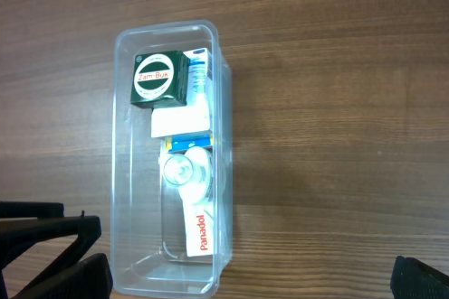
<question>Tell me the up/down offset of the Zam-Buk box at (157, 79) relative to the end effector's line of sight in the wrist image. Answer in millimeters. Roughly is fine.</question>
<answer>up 16</answer>
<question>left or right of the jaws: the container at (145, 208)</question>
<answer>left</answer>
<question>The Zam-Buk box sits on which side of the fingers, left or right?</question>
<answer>left</answer>
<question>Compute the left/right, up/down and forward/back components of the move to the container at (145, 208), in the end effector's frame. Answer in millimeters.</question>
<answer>left 174, then down 177, then forward 301</answer>
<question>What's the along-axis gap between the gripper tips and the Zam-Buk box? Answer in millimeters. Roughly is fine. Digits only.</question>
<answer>279</answer>
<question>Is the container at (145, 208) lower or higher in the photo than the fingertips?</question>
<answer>higher</answer>
